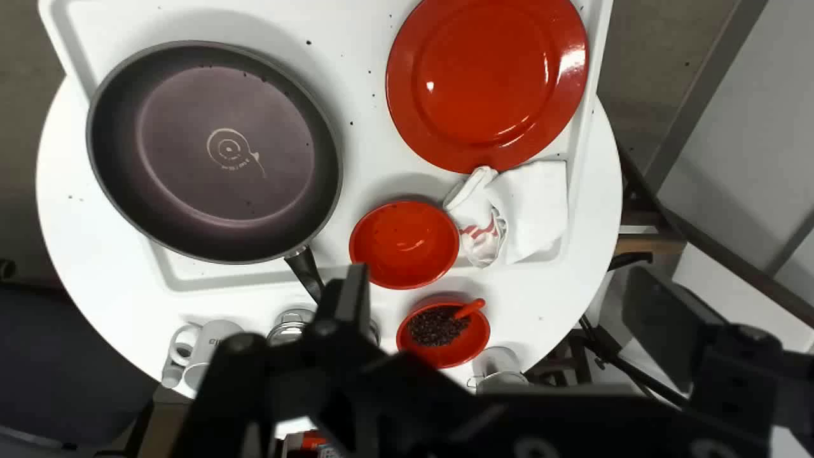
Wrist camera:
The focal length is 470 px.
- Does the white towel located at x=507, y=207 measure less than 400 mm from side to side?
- Yes
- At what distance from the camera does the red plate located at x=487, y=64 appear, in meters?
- Approx. 0.594 m
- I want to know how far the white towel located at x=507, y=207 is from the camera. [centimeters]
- Approx. 67.4 cm
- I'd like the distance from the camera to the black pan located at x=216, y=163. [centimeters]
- Approx. 65.0 cm
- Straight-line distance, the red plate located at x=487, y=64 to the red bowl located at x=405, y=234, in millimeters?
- Approx. 280 mm
